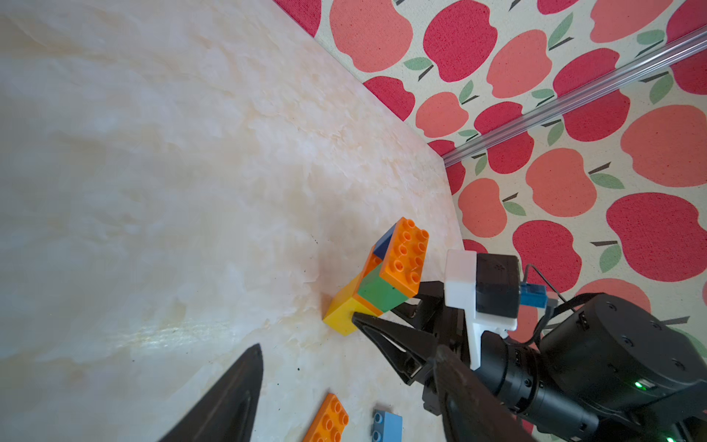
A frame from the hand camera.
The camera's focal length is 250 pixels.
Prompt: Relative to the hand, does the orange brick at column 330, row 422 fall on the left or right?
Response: left

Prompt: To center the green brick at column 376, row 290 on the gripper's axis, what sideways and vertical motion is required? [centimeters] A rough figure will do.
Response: right by 2 cm, then down by 5 cm

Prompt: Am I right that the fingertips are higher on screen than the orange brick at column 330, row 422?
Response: yes

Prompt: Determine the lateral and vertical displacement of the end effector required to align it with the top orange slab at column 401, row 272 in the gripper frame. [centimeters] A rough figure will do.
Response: right by 4 cm, then down by 3 cm

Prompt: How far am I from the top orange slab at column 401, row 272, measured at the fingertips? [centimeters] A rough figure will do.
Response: 9 cm

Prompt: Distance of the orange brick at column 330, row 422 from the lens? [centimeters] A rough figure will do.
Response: 24 cm

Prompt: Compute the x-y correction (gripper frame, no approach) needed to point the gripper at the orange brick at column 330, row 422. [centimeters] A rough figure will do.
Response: left by 2 cm, then down by 19 cm

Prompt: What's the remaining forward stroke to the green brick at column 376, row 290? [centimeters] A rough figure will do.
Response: 9 cm

